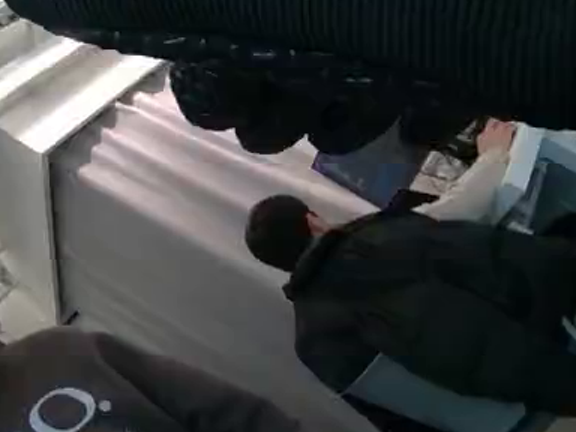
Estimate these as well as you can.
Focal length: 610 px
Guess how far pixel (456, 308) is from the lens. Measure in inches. 45.0 inches.
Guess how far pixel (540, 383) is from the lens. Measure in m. 1.108 metres.
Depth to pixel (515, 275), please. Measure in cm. 114.2 centimetres.
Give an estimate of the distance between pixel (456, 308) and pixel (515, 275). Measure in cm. 12.5 centimetres.
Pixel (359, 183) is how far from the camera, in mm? 2046 millimetres.
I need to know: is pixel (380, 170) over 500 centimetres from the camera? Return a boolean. False
